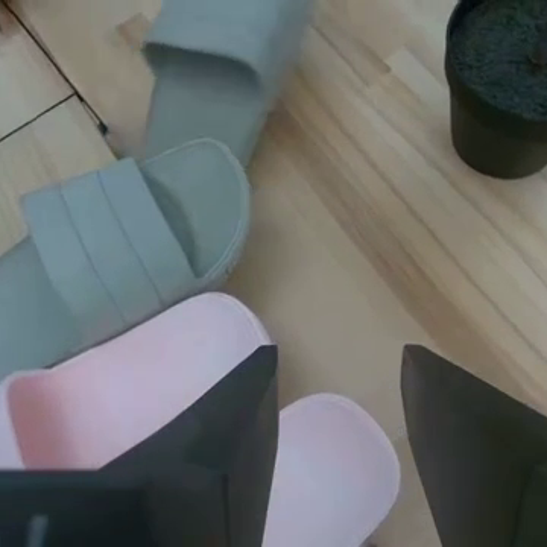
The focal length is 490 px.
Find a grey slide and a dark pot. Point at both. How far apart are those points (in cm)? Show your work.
Grey slide: at (132, 243), depth ~ 29.1 cm
Dark pot: at (508, 145), depth ~ 31.7 cm
Difference across the image ~ 24.3 cm
Depth difference = 31.7 - 29.1 = 2.6 cm
Distance = sqrt(difference across the image**2 + depth difference**2) = sqrt(24.3**2 + 2.6**2) = 24.4 cm
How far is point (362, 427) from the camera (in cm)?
25.7
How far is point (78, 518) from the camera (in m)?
0.035
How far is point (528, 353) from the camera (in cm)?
33.9
